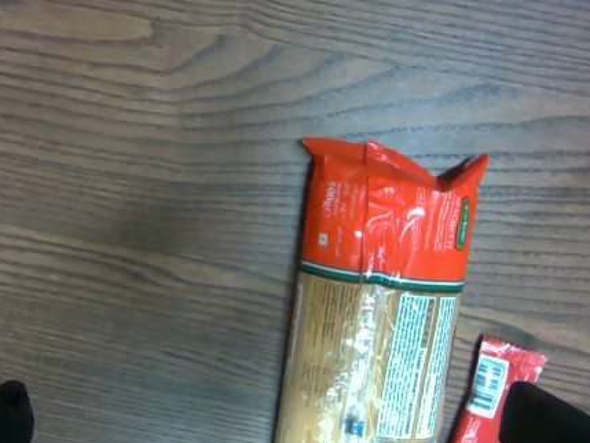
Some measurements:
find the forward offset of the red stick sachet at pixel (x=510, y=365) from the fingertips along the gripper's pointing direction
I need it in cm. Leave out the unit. 11.9
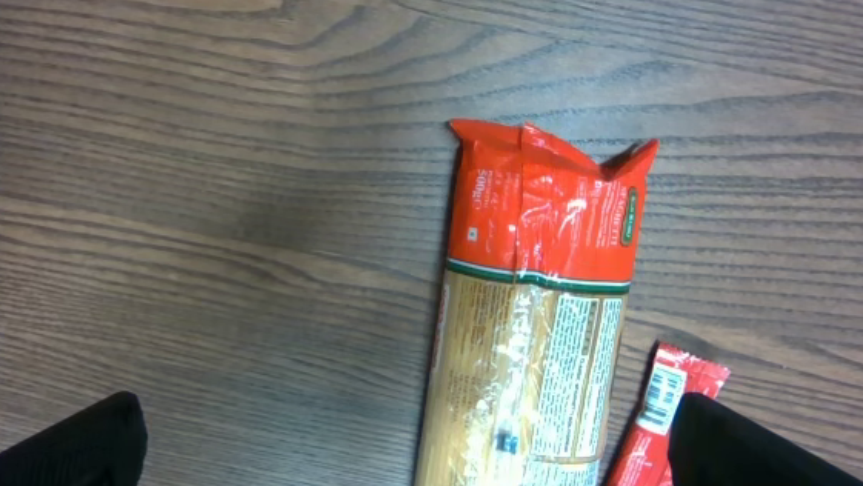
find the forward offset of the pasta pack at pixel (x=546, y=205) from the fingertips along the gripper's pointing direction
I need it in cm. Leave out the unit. 12.2
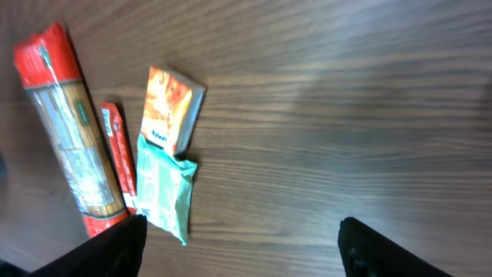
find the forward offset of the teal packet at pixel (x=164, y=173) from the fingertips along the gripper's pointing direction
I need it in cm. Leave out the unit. 15.3
